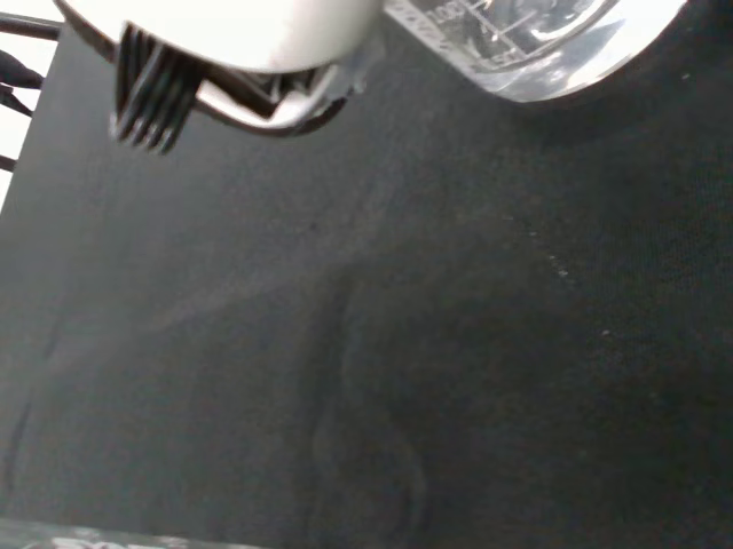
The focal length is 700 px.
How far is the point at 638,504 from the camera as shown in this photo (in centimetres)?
11.7

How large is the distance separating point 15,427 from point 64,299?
70mm

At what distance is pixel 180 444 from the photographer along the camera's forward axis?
0.236m

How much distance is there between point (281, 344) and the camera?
21.1cm

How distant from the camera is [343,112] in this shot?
0.230m

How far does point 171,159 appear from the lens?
0.331 meters

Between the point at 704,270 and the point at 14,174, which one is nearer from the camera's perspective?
the point at 704,270

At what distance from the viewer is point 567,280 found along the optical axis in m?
0.142

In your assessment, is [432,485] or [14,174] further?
[14,174]

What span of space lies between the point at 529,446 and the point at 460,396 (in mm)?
21

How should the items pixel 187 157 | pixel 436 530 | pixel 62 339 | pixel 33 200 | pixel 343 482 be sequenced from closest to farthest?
1. pixel 436 530
2. pixel 343 482
3. pixel 187 157
4. pixel 62 339
5. pixel 33 200

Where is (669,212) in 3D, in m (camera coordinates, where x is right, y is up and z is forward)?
(0.056, 0.012, 0.131)

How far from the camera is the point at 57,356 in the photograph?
0.356 metres

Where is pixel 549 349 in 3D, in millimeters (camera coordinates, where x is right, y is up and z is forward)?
(36, -15, 140)

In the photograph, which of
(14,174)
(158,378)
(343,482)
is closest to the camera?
(343,482)

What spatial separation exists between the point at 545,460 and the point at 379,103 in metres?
0.125

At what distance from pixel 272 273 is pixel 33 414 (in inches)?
7.75

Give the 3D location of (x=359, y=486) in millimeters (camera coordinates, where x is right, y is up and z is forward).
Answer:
(-2, -50, 167)

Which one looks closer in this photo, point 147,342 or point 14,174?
point 147,342

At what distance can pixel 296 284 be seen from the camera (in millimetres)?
217

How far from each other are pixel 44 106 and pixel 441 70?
0.493 metres

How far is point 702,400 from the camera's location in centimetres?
11.5

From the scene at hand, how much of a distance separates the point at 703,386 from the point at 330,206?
12.7cm
